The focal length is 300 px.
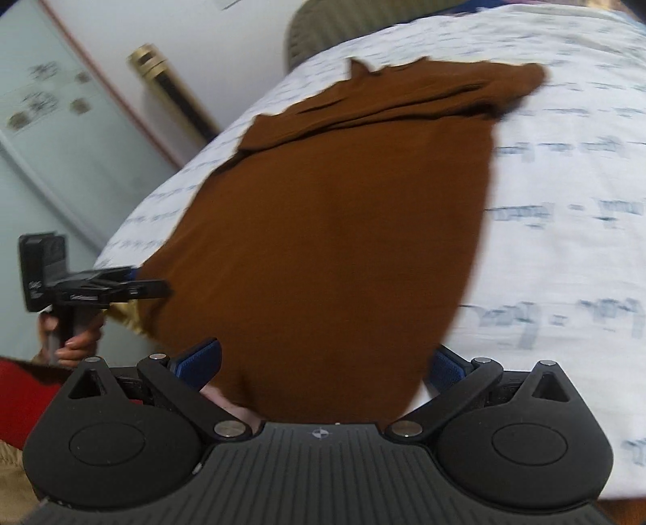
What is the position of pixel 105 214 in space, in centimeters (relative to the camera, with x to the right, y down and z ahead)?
(-69.0, -18.5, 79.6)

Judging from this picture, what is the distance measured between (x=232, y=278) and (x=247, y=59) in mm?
1364

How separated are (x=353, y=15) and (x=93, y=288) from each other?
1481mm

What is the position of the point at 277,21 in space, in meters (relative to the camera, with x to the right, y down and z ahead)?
(-0.190, -1.151, 1.035)

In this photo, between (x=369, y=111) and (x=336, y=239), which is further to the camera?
(x=369, y=111)

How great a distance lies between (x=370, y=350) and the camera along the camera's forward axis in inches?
5.92

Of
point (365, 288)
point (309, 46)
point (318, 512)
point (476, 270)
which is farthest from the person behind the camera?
point (309, 46)

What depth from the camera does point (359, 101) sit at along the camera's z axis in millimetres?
358

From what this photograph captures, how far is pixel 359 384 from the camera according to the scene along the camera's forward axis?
14.3 centimetres

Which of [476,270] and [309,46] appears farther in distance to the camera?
[309,46]

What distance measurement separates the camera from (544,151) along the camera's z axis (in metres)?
0.17

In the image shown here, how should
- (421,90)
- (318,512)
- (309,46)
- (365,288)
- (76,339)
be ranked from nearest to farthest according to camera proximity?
(318,512) → (365,288) → (76,339) → (421,90) → (309,46)

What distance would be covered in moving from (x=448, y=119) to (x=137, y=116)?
1.53 m

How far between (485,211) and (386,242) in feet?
0.22

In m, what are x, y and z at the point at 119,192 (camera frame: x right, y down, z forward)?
(-0.719, -0.286, 0.898)

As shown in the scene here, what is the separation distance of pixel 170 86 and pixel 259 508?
53.93 inches

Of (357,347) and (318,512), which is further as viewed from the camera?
(357,347)

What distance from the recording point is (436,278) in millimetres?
157

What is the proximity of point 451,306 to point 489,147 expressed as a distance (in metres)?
0.14

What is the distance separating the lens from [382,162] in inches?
9.59

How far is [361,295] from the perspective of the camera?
0.17 metres

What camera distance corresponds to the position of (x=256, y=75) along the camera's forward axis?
1199mm

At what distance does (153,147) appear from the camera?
1.26 m
